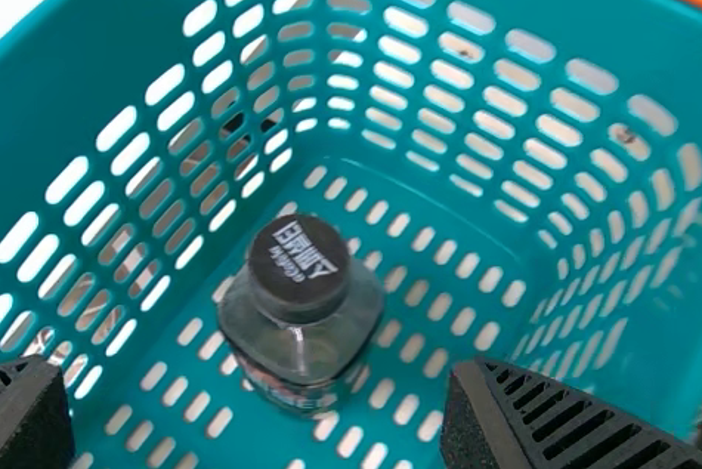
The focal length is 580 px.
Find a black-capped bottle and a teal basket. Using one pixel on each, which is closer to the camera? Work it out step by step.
Black-capped bottle: pixel (300, 308), depth ≈ 21.0 cm
Teal basket: pixel (537, 151), depth ≈ 33.2 cm
Comparison: 21.0 < 33.2
Closer: black-capped bottle
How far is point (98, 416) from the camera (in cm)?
36.5
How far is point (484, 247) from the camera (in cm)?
40.0
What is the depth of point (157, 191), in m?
0.316
